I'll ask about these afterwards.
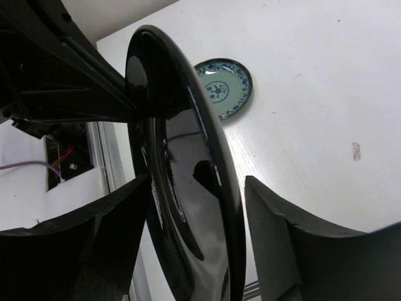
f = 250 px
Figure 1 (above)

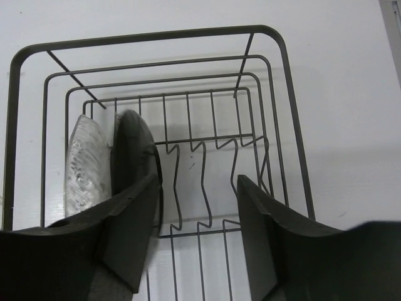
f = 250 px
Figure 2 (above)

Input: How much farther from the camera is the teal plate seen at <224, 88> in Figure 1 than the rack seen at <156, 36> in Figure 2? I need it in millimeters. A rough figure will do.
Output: 267 mm
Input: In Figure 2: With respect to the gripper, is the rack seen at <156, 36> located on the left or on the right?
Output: Left
